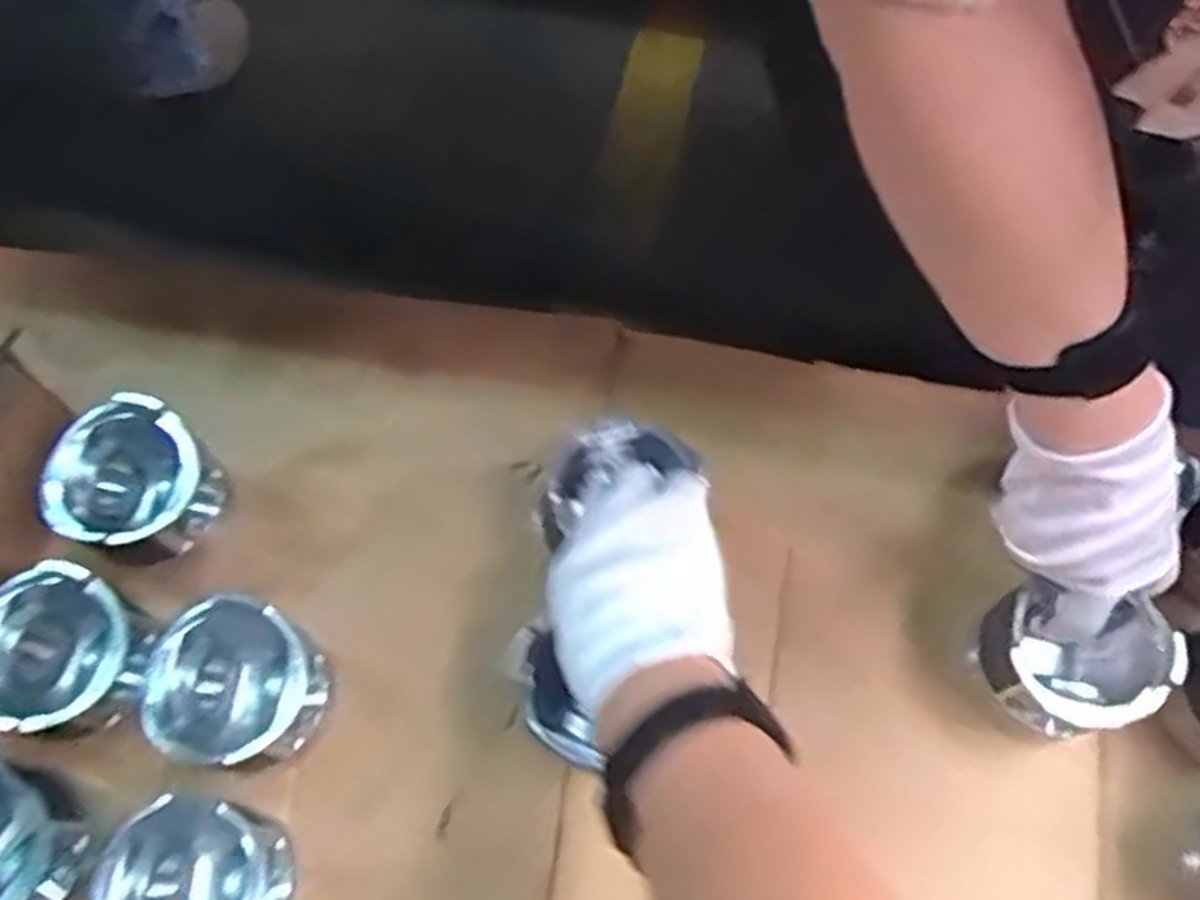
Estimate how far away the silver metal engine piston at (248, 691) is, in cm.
53.2
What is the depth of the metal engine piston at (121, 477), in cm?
57.4
